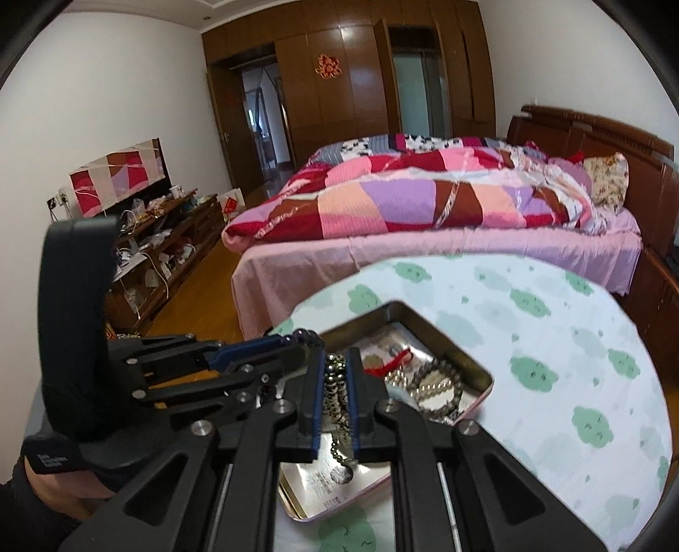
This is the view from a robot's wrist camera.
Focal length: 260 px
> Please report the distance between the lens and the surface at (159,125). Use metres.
1.616
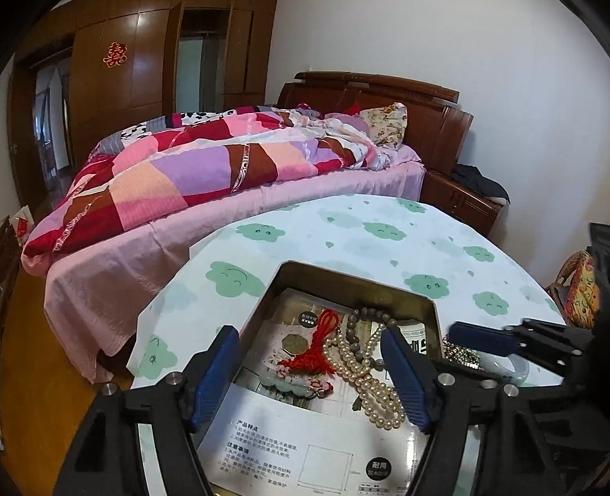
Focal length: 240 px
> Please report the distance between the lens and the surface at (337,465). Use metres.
0.113
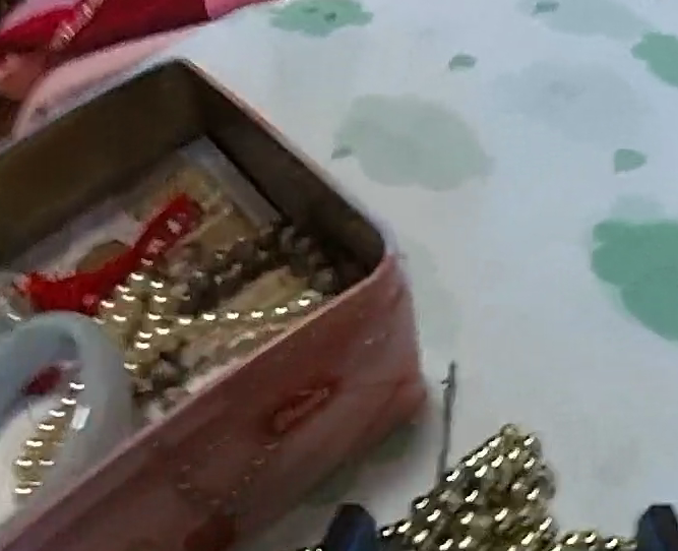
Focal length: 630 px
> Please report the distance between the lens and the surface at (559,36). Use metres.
0.250
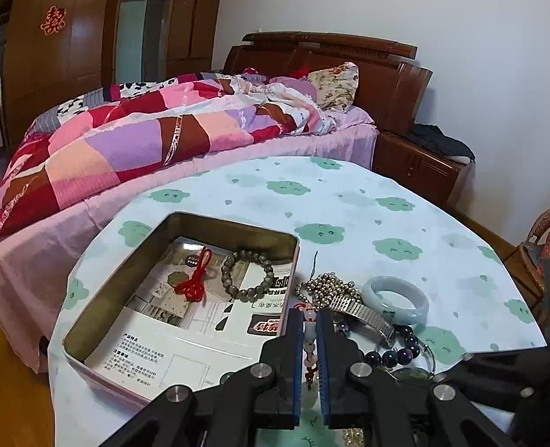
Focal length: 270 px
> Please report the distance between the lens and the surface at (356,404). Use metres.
0.062
